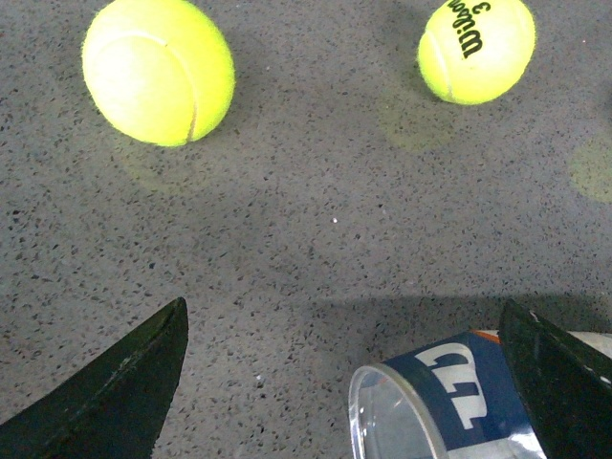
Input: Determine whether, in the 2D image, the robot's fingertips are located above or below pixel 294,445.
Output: Above
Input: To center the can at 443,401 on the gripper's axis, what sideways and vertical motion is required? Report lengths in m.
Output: Right 0.042 m; down 0.054 m
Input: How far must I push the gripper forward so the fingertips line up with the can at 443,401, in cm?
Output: 1.3 cm
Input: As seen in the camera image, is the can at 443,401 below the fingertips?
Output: Yes
